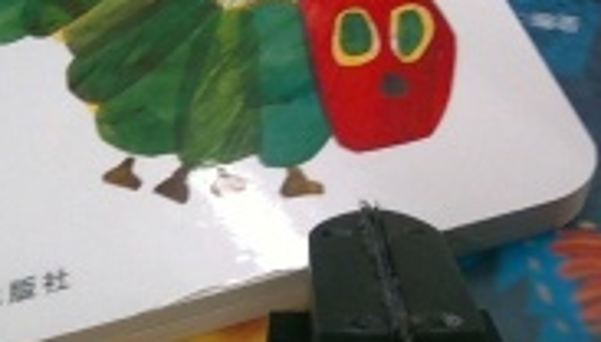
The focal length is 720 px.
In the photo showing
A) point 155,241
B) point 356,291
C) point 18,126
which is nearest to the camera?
point 356,291

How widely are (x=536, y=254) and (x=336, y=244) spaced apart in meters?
0.039

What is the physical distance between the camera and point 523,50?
0.115 meters

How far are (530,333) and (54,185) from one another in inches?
3.00

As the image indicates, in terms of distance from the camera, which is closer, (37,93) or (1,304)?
(1,304)

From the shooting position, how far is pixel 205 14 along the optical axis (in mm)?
139

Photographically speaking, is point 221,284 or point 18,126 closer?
point 221,284

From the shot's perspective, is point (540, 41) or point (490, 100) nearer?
point (490, 100)

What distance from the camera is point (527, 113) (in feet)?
0.340

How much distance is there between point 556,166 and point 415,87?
0.026m

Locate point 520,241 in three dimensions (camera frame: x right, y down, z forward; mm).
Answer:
(32, 10, 104)

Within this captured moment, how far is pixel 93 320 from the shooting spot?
0.305ft

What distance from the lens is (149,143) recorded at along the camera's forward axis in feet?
0.375

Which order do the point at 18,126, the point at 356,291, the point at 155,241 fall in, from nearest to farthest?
the point at 356,291 → the point at 155,241 → the point at 18,126

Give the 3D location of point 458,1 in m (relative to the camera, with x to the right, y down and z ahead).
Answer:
(0.028, -0.030, 0.128)

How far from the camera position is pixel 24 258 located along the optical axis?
0.329 feet

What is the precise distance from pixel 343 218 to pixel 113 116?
0.048m

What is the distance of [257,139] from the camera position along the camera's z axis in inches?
4.34

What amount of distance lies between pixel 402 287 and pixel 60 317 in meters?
0.046

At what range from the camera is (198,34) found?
134 millimetres

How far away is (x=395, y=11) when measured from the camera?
5.10 inches

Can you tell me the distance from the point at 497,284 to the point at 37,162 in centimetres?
7.4

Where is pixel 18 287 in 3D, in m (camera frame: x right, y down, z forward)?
(-0.039, 0.016, 0.098)
